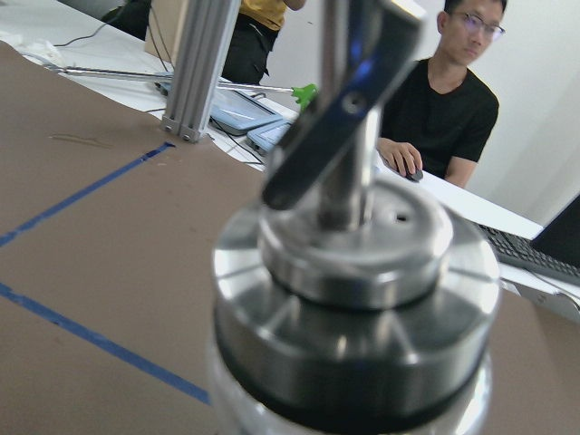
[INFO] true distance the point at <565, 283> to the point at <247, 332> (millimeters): 1104
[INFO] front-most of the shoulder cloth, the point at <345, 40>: No shoulder cloth visible
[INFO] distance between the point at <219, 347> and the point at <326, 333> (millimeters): 40
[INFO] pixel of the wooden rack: Not found
